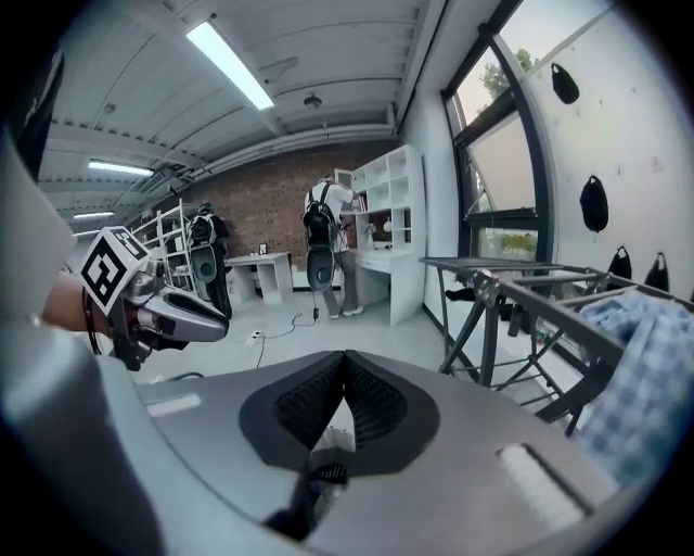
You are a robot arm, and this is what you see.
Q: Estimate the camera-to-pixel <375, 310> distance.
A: Pixel <375, 310> sits about 2.06 metres away.
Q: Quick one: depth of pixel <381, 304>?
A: I'd say 2.20 metres.
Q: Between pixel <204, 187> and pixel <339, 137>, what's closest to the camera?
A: pixel <339, 137>
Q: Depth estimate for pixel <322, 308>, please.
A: Estimated at 2.21 metres.
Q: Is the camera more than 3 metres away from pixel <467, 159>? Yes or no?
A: No
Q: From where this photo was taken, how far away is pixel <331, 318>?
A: Close to 1.93 metres.
